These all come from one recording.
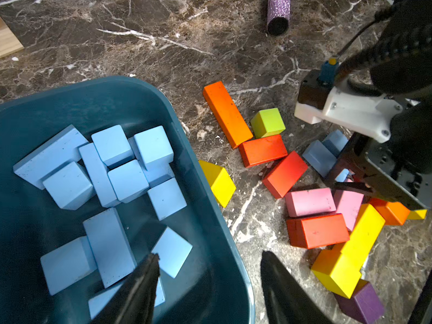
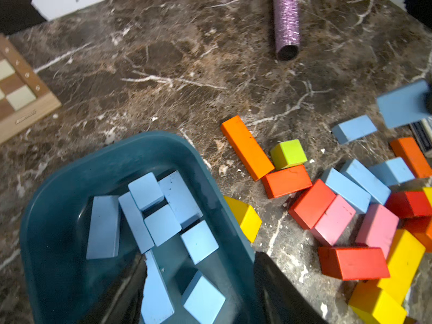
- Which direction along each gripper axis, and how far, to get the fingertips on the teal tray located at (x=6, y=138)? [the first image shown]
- Left by 17.2 centimetres / up by 2.9 centimetres / forward by 8.4 centimetres
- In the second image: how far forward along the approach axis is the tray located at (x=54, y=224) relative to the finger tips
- 6.7 centimetres
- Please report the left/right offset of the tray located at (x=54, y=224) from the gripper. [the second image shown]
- Left by 13.8 centimetres
